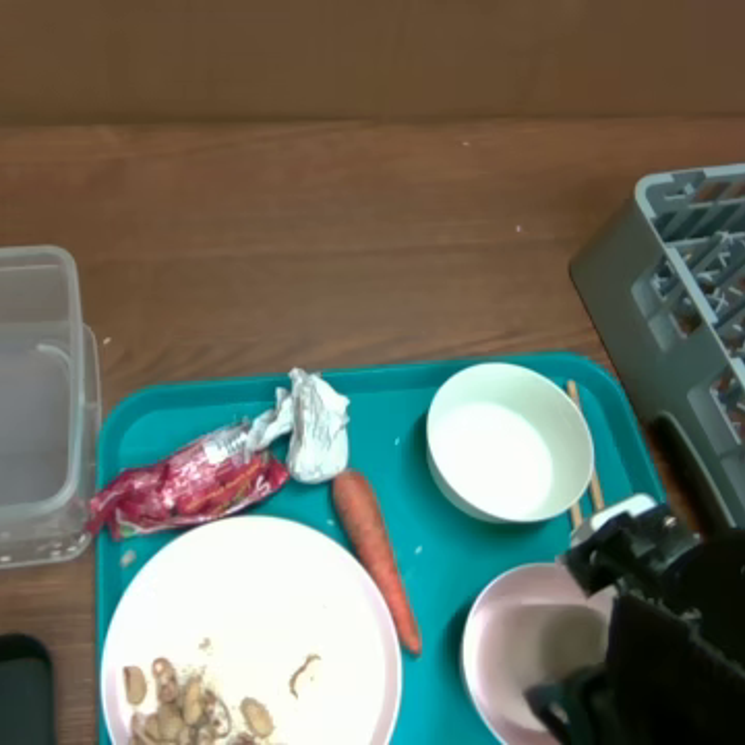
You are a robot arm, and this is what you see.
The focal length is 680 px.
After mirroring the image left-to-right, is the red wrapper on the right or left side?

right

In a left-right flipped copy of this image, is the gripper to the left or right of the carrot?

right

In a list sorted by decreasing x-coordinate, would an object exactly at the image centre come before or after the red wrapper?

before

